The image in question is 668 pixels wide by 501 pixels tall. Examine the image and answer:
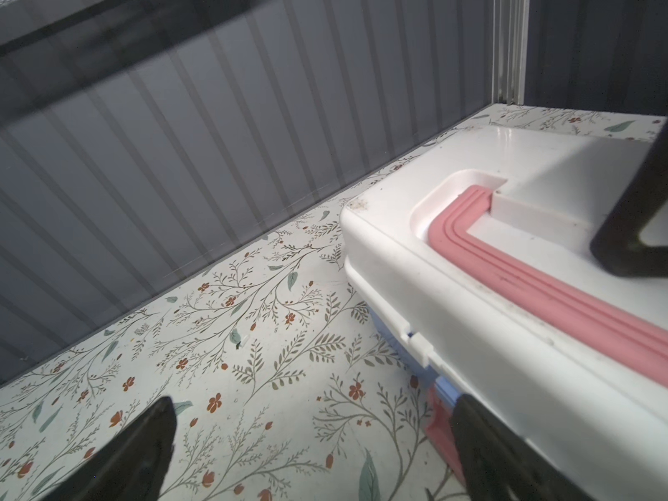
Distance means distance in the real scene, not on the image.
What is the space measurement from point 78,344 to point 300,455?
0.432m

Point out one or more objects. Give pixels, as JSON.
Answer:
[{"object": "pink latch", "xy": [440, 416]}]

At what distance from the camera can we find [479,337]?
0.117m

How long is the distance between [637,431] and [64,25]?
0.538 meters

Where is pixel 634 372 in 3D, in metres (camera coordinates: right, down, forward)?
(0.087, 0.033, 0.088)

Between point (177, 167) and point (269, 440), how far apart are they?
376mm

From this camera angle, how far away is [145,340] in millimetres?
374

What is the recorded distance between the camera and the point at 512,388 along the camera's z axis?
0.367 ft

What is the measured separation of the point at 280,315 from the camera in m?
0.328

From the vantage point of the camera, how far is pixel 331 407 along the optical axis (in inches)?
9.18

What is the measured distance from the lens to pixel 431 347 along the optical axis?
0.494 feet

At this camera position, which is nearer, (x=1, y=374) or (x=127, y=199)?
(x=127, y=199)

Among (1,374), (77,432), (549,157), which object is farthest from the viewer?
(1,374)

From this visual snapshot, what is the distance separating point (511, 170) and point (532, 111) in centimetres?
41.5

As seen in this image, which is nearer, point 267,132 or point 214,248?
point 267,132

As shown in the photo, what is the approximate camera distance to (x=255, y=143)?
0.448 m

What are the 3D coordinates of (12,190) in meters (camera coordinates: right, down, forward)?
(-0.430, -0.075, 0.344)

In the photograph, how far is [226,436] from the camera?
24.2 cm
